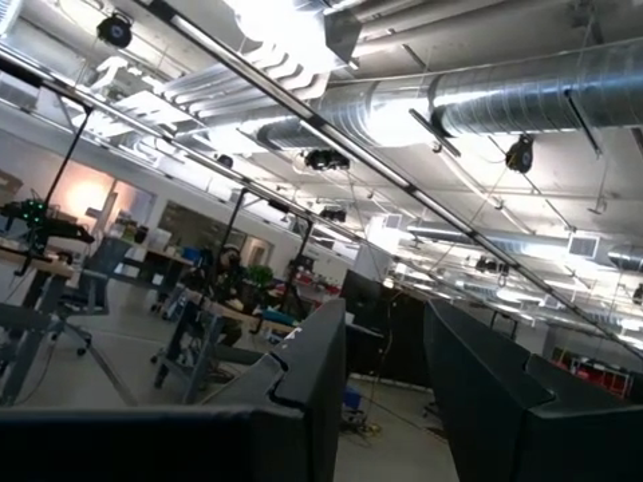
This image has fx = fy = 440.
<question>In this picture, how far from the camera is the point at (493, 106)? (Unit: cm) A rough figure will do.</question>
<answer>about 215 cm</answer>
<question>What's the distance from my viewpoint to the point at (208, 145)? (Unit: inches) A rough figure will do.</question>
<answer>about 182 in</answer>
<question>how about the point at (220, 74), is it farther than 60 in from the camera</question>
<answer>yes</answer>
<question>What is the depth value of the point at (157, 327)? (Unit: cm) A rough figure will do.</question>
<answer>about 466 cm</answer>
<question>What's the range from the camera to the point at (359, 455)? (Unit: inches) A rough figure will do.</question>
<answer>about 112 in</answer>
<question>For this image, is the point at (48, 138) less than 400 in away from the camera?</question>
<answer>yes</answer>
